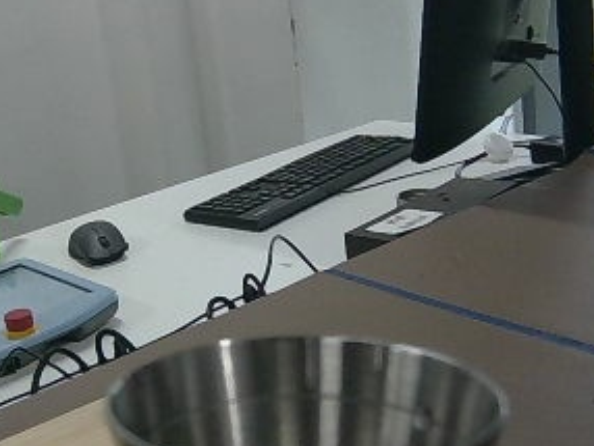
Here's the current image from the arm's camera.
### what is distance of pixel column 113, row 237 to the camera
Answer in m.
1.251 m.

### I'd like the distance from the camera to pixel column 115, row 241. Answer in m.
1.246 m.

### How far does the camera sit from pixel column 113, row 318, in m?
1.053 m.

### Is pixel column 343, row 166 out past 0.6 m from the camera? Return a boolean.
True

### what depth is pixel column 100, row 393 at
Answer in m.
0.655 m.

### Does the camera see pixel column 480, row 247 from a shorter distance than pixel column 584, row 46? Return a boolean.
True

